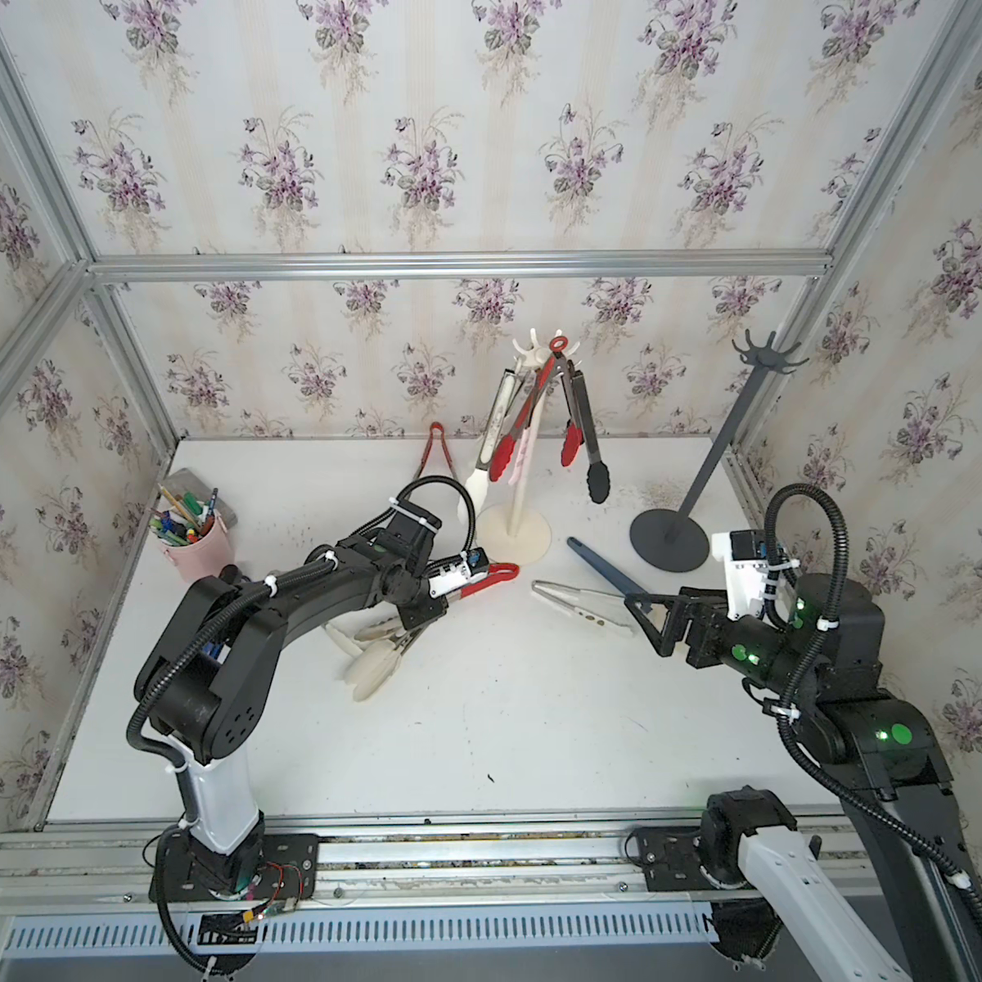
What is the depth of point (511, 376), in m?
0.763
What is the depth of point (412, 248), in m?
0.983
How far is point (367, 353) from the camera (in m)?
1.128
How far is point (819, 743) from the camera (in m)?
0.484
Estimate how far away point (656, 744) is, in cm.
85.2
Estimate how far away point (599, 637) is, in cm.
95.7
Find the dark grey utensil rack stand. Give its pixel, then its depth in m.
(655, 535), 1.104 m
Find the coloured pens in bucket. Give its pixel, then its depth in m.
(184, 519), 0.978 m
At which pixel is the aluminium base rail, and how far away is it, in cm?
(560, 883), 73.9 cm
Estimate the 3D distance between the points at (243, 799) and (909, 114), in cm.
119.2
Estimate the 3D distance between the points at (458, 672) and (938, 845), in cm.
58.9
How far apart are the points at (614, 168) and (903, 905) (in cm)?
91.5
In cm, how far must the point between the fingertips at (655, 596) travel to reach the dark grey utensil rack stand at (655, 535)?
43.0
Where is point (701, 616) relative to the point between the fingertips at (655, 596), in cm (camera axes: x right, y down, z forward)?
1.0, 0.3, -10.2
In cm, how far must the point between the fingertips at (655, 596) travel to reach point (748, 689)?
13.9
